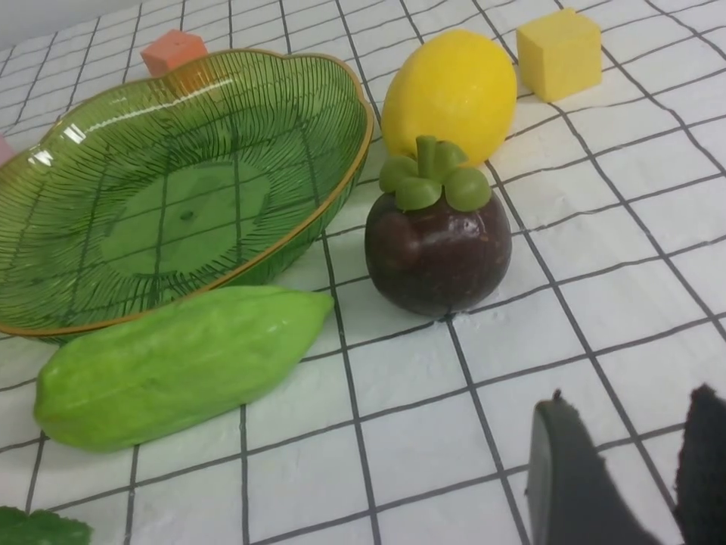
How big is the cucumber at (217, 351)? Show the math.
Actual size ≈ 12.6 cm
Edges: (35, 419), (331, 309)
Size in pixels = √((331 - 35)² + (419 - 309)²) = 316 px
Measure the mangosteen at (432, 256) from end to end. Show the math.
Actual size ≈ 6.7 cm
Edges: (416, 313), (463, 153)
Size in pixels = √((463 - 416)² + (313 - 153)²) = 167 px
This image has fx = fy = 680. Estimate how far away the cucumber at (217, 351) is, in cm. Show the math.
Depth = focal length × actual size / size in pixels = 680 × 12.6 / 316 = 27.1 cm
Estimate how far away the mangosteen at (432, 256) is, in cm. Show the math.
Depth = focal length × actual size / size in pixels = 680 × 6.7 / 167 = 27.3 cm
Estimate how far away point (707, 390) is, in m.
0.23
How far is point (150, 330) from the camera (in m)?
0.27
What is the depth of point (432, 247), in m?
0.26
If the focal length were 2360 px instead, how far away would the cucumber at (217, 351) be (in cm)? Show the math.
Depth = focal length × actual size / size in pixels = 2360 × 12.6 / 316 = 94.1 cm
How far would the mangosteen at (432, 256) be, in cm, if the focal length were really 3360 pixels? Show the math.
Depth = focal length × actual size / size in pixels = 3360 × 6.7 / 167 = 134.8 cm
